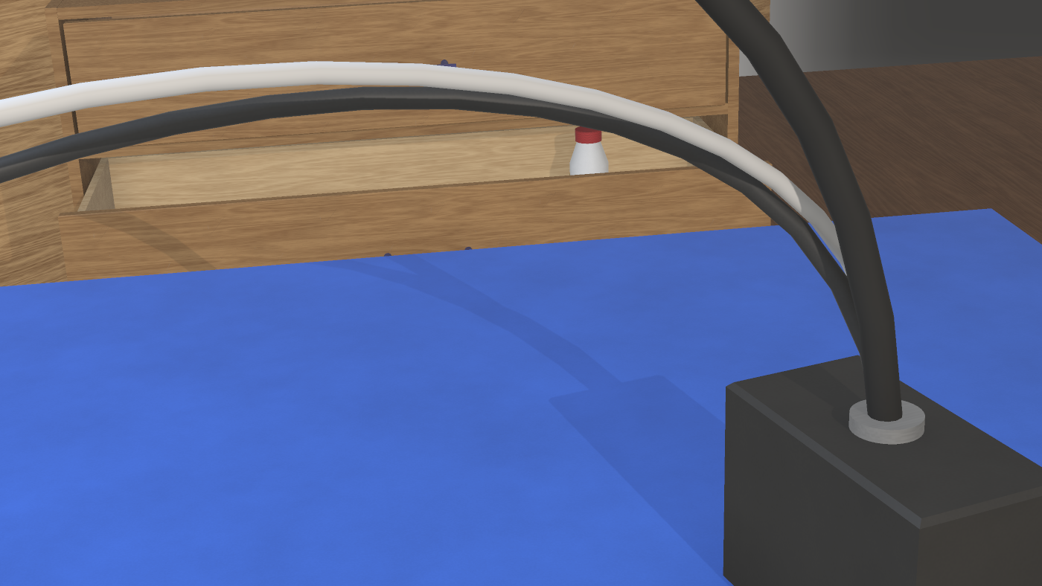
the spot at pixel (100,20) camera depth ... 158.9 cm
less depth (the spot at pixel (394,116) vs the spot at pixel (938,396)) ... The spot at pixel (938,396)
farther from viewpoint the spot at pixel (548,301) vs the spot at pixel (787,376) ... The spot at pixel (548,301)
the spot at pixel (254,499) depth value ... 63.2 cm
